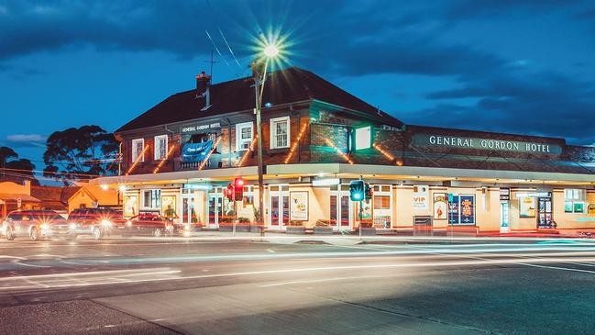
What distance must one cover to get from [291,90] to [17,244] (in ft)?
60.3

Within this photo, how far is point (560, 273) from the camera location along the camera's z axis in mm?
17188

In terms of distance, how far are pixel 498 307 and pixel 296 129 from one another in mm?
25937

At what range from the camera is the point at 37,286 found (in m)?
13.1

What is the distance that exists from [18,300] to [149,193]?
1431 inches

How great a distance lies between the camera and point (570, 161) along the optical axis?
4644 cm

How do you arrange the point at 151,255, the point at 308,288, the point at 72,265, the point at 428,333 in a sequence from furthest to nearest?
1. the point at 151,255
2. the point at 72,265
3. the point at 308,288
4. the point at 428,333

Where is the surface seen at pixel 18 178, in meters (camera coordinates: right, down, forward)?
(-35.61, 1.41, 79.06)

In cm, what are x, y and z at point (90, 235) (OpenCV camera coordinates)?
(-1051, 344, 3139)

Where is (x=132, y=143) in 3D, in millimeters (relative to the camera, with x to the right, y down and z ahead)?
(-12619, -1823, 47312)

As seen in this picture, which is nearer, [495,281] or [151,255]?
[495,281]

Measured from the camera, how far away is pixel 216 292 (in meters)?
12.6

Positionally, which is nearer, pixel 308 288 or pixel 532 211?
pixel 308 288

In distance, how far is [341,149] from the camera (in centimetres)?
3694

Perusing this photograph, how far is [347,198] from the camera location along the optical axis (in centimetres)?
3659

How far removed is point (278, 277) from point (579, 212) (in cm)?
3830

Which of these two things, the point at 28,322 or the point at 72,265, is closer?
the point at 28,322

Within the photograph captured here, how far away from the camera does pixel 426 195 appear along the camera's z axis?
129 feet

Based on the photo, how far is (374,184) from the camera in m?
37.6

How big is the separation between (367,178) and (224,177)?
29.4ft

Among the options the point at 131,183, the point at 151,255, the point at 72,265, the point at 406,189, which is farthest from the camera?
the point at 131,183

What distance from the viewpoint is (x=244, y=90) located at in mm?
42625

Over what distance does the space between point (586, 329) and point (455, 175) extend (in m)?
29.9
